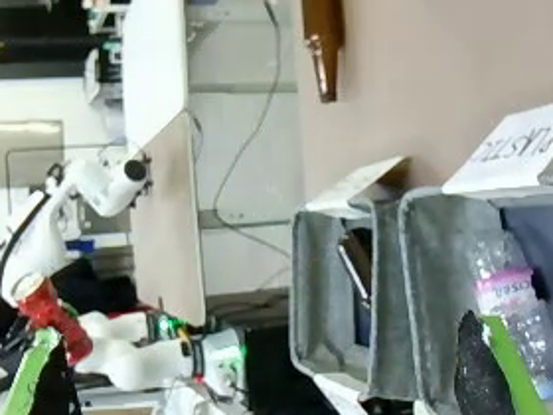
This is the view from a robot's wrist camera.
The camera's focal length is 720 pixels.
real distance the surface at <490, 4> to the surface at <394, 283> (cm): 28.3
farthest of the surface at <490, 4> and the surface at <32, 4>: surface at <32, 4>
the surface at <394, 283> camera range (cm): 67.8
